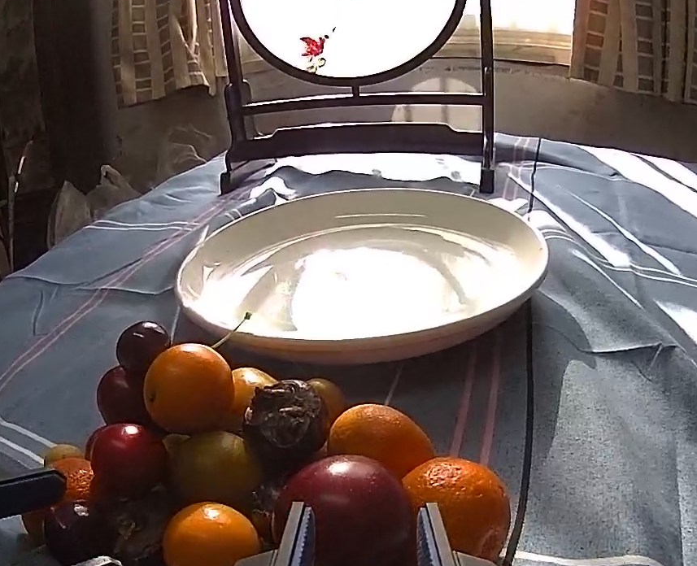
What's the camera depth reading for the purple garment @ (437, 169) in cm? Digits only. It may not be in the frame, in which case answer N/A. N/A
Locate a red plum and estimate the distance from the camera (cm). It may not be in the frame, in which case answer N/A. (351, 518), 12.5 cm
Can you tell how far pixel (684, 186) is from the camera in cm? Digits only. 59.2
